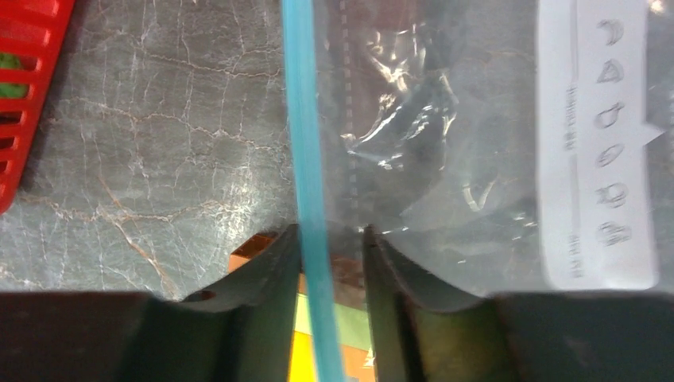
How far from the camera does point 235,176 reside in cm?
18.5

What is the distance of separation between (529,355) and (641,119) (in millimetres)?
180

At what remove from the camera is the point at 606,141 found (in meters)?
0.16

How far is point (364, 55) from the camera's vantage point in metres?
0.17

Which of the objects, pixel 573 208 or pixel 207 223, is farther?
pixel 207 223

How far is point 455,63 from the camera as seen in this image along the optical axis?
162 mm

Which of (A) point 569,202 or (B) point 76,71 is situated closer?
(A) point 569,202

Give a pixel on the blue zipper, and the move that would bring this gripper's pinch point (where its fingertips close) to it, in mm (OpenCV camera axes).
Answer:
[306, 143], offset (-13, -42, 27)

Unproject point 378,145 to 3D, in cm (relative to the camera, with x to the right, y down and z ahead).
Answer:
(2.2, -2.4, 17.2)

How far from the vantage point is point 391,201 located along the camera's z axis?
0.577 feet

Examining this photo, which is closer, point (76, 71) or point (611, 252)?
point (611, 252)

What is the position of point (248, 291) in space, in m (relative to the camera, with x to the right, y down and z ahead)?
(-0.020, 0.023, 0.079)

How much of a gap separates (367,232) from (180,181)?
114 mm

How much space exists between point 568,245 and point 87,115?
0.865 feet

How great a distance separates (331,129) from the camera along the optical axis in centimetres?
17.4

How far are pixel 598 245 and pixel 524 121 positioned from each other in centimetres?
7.1

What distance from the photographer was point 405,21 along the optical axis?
162 millimetres

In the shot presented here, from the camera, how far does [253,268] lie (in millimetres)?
96
